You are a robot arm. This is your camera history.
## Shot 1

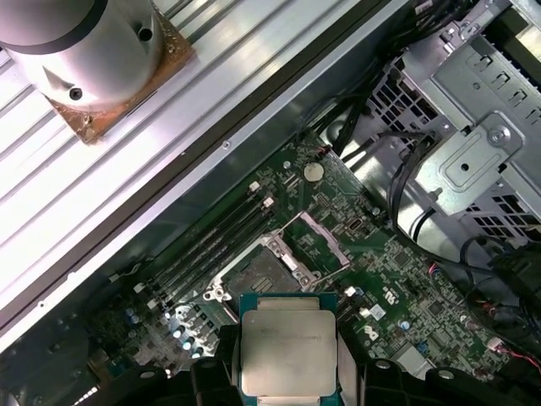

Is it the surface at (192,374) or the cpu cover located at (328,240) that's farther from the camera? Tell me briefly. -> That would be the cpu cover located at (328,240).
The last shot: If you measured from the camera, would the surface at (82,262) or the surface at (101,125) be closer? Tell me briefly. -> The surface at (82,262) is in front.
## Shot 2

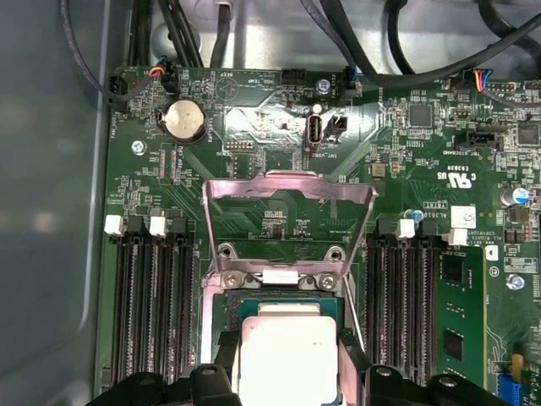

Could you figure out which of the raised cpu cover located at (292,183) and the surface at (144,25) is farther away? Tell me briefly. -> The farther one is the surface at (144,25).
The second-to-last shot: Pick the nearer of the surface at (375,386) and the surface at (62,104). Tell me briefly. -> Should be the surface at (375,386).
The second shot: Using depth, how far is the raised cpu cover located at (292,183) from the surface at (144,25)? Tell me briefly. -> Somewhere around 147 mm.
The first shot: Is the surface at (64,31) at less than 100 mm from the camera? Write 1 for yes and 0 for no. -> 0
